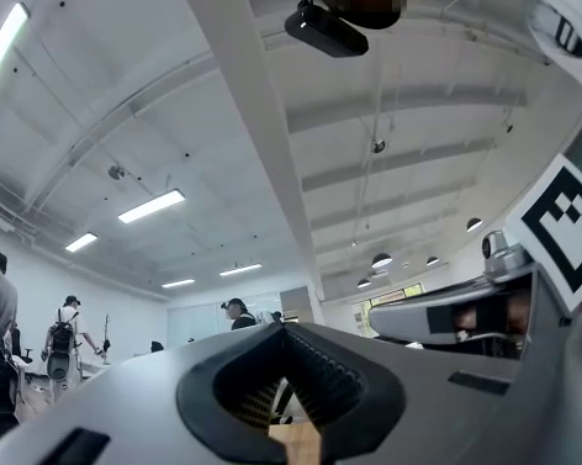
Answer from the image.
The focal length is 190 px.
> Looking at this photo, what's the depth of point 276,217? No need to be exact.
About 453 centimeters.
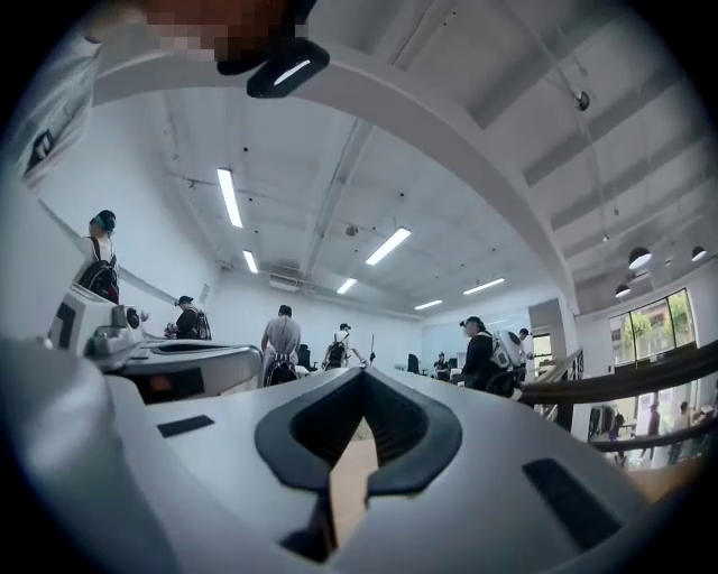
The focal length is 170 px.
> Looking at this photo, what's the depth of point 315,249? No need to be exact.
About 432 centimeters.
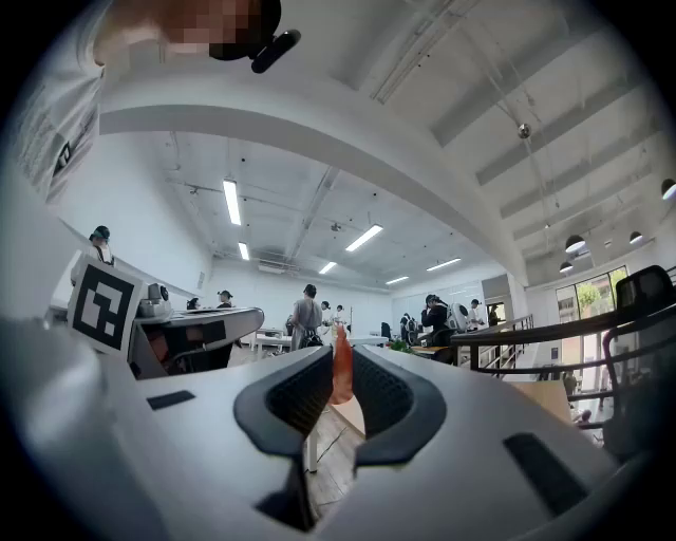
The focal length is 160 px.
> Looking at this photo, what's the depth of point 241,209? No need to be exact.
About 344 centimeters.
